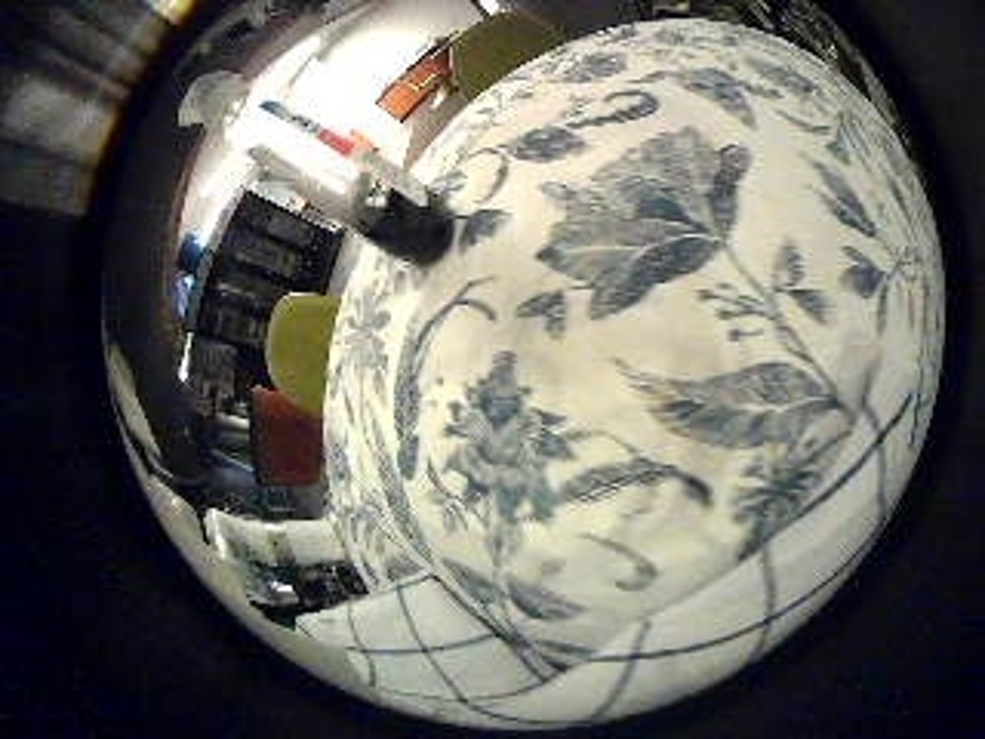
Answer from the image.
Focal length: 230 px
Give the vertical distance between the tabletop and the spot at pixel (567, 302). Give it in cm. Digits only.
0.0
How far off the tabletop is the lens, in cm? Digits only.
9.4
